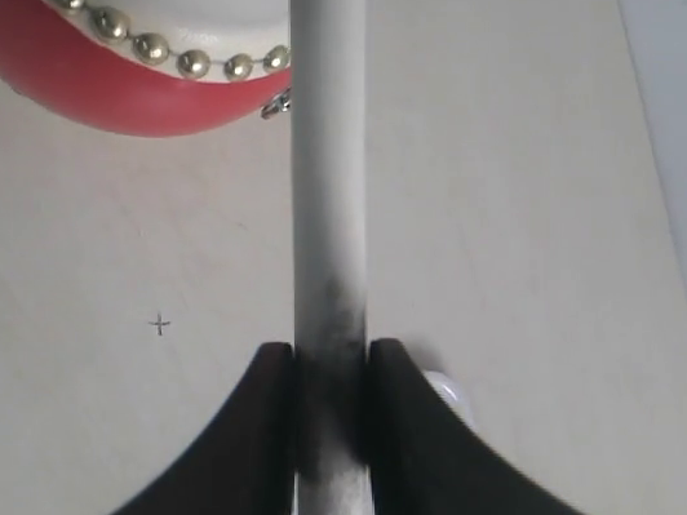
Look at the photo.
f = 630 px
Measured from the camera, the closer of point x=180, y=178 and the drumstick near x=329, y=149 is the drumstick near x=329, y=149.
The estimated depth of point x=572, y=172 from the camera is 44.6 cm.
From the camera's viewpoint, the farther of point x=598, y=212 and point x=315, y=489 is point x=598, y=212.
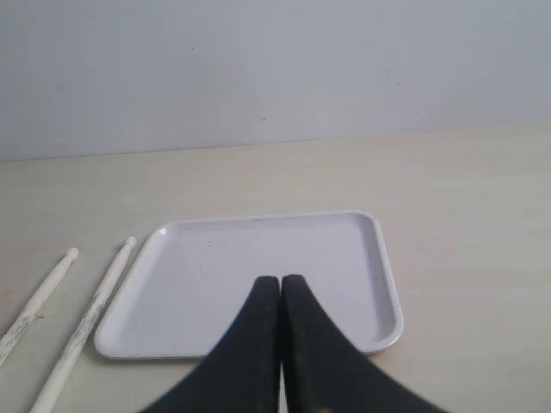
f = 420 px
Measured from the camera, the closer of point x=307, y=90 and the tray near x=259, y=259 is the tray near x=259, y=259.
The estimated depth of point x=355, y=384 from the camera is 6.8 cm.
From the camera's viewpoint, the farther of point x=399, y=185 and point x=486, y=375 is point x=399, y=185.
